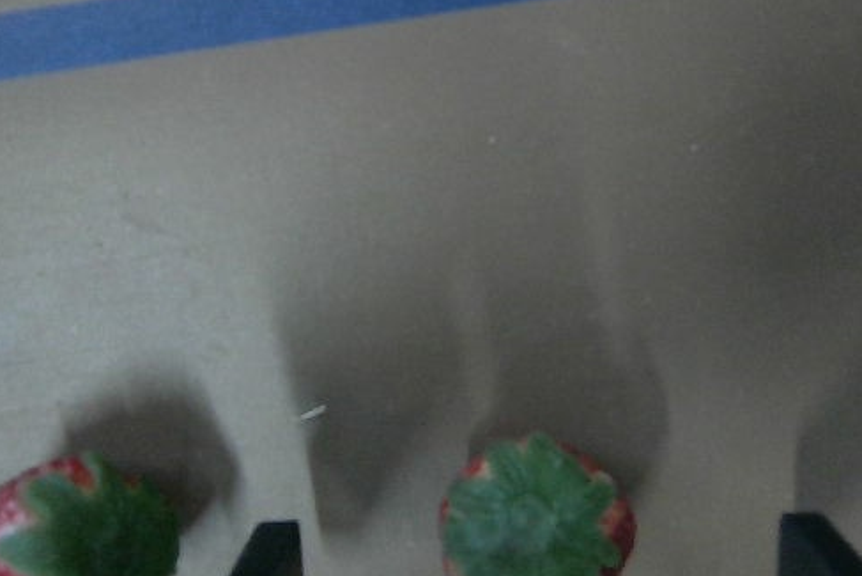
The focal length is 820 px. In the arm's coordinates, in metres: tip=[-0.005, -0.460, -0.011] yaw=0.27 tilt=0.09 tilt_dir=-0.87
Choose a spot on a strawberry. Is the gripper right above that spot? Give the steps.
Strawberry: at (75, 543)
Spot straight below the gripper: (535, 540)
Gap right in the image ≈ -0.074 m
Gap up in the image ≈ 0.019 m
Image right, in the arm's axes = (cos(yaw), sin(yaw)) = (cos(0.27), sin(0.27)) = (0.964, 0.267)
Image up, in the arm's axes = (-sin(yaw), cos(yaw)) = (-0.267, 0.964)
Move = gap right × image right + gap up × image up = -0.074 × (0.964, 0.267) + 0.019 × (-0.267, 0.964) = (-0.076, -0.001) m
Target = tip + move = (-0.005, -0.460) + (-0.076, -0.001) = (-0.081, -0.461) m
Length of the move = √((-0.076)² + (-0.001)²) = 0.076 m
Lined up (within 0.02 m)? 0.076 ≥ 0.02, so no
